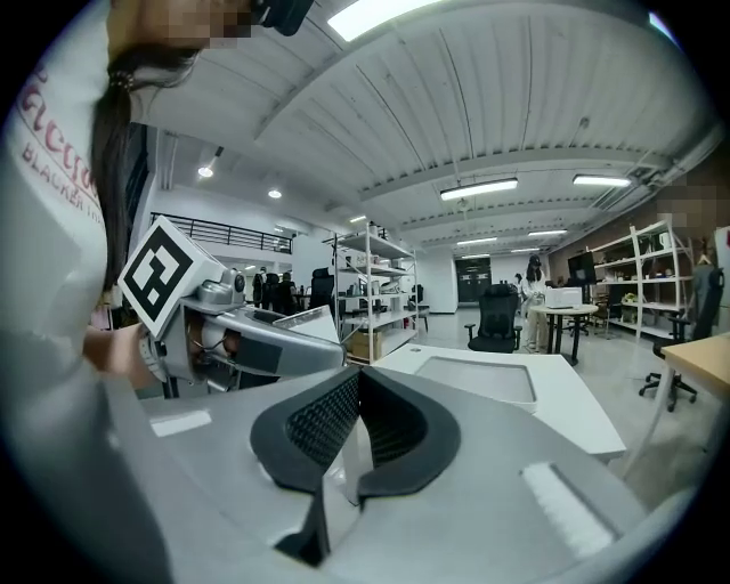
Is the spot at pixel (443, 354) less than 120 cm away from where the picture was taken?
Yes.

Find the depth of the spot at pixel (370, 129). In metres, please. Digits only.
1.159

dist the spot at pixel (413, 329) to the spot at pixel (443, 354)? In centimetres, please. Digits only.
256.4

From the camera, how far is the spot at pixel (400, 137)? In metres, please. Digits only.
1.246

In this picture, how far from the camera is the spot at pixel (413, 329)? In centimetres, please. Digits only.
301.1

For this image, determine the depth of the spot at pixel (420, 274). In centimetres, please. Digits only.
439.5

